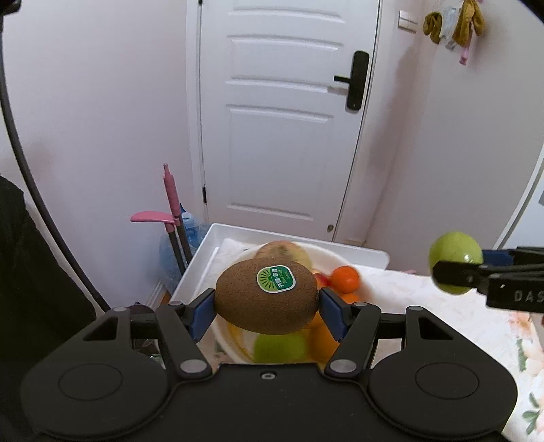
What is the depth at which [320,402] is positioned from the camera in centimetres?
4.8

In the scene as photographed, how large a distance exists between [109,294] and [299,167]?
3.328 feet

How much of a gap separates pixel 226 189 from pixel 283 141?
43.0cm

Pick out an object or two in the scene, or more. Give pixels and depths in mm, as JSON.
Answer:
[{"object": "white door", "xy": [282, 119], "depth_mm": 1077}, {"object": "green fruit", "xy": [279, 347], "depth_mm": 225}, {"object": "apple", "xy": [454, 258], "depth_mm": 163}, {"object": "floral tablecloth", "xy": [476, 326], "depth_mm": 290}, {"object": "white fruit bowl", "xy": [326, 258], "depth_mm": 352}, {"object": "brown kiwi", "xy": [269, 299], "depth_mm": 130}]

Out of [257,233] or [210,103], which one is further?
[210,103]

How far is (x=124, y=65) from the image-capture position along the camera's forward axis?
0.581 m

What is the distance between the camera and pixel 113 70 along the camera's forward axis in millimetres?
545

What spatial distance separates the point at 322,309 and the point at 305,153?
1.129 m

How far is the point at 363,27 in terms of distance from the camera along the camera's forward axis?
726 mm

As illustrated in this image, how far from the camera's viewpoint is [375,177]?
3.832 ft

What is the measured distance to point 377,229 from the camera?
124.8cm

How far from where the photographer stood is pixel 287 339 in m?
0.230

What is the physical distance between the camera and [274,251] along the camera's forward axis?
11.69 inches

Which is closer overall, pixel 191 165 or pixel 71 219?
pixel 71 219

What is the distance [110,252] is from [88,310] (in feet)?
0.956

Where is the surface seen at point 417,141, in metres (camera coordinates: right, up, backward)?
(0.578, 0.363, -0.820)

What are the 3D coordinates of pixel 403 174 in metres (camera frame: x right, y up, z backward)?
(0.575, 0.256, -0.953)
